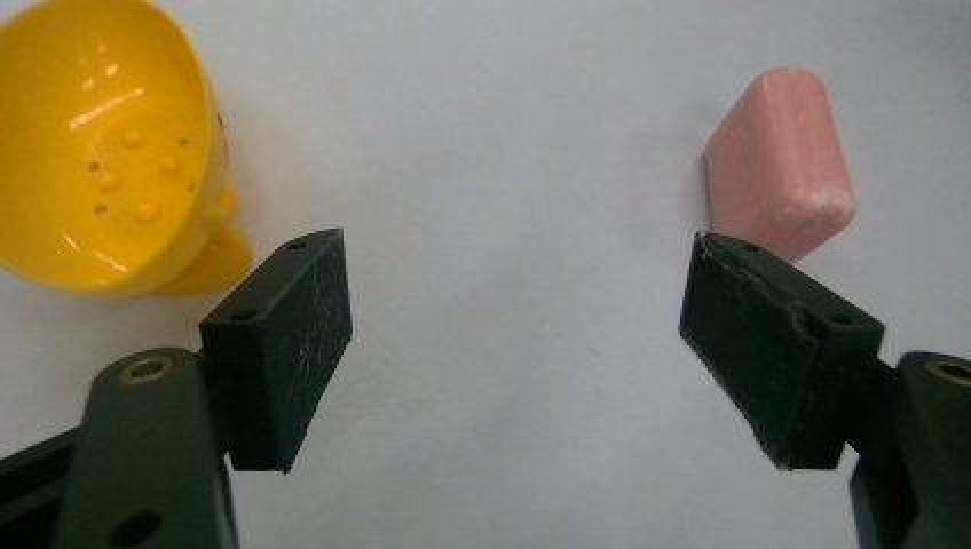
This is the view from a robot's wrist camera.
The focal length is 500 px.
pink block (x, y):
<779, 165>
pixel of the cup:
<108, 149>
